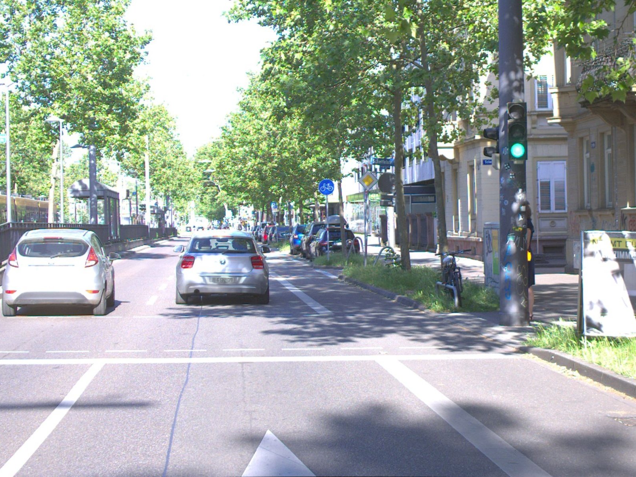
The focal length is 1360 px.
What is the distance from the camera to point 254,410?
11211 millimetres

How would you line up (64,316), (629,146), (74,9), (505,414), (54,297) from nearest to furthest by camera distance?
(505,414)
(54,297)
(64,316)
(629,146)
(74,9)

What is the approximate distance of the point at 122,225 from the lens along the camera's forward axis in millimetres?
65560

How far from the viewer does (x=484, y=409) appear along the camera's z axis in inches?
444

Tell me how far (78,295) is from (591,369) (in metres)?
10.3

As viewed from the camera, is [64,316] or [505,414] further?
[64,316]

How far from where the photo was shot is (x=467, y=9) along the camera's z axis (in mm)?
30490

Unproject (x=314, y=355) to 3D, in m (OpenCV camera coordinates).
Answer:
(-0.04, 1.37, 15.97)

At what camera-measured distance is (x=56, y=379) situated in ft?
44.5

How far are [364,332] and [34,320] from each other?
6210 millimetres

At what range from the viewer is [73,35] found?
5030 cm

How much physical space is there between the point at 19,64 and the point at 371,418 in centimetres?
4205

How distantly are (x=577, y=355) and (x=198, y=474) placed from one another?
713 cm

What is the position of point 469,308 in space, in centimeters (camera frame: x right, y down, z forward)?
(257, 118, 2312)

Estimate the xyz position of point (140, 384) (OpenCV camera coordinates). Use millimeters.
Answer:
(-1713, 1395, 13165)

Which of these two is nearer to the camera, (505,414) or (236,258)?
(505,414)

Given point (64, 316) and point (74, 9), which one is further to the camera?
point (74, 9)

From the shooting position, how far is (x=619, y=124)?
32675 millimetres

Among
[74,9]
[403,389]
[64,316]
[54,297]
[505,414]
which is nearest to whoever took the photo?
[505,414]

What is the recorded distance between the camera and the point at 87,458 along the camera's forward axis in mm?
8928

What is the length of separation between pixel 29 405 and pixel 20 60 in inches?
1472

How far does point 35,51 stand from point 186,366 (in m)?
34.8

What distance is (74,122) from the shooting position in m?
47.2
